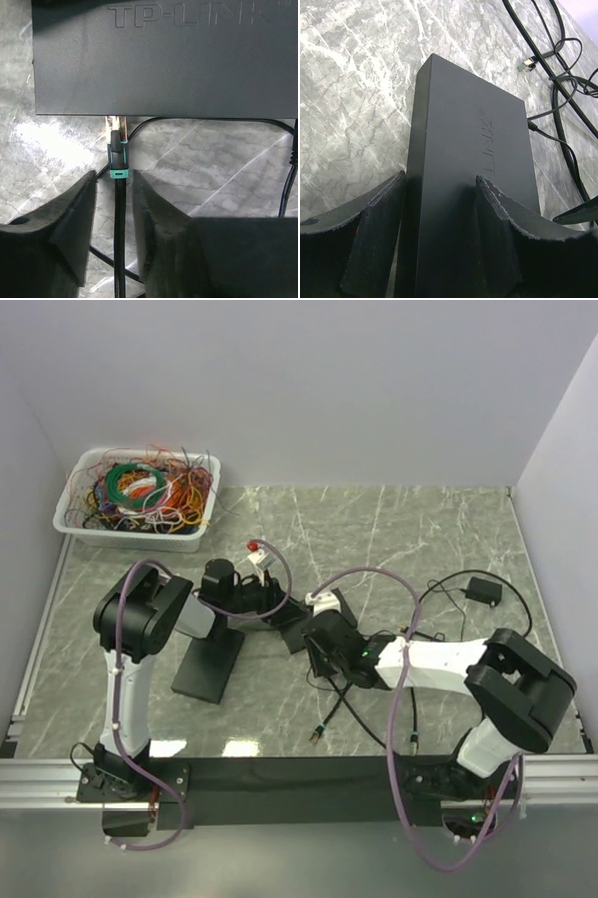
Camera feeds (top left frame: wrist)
Projected onto the approach axis, the distance from the fingertips to the round power lead located at <297, 146> comes to 0.7 cm.
The left/right displacement of the plug located at <118, 155> relative to the tool tip is 0.3 cm to the right.
The gap from the gripper tips to the black TP-LINK switch located at <173, 55> is around 7.6 cm.
The plug located at <118, 155> lies ahead of the gripper tips, along the gripper axis, by 0.7 cm.
Relative to the end effector, the round power lead located at <297, 146> falls on the right.
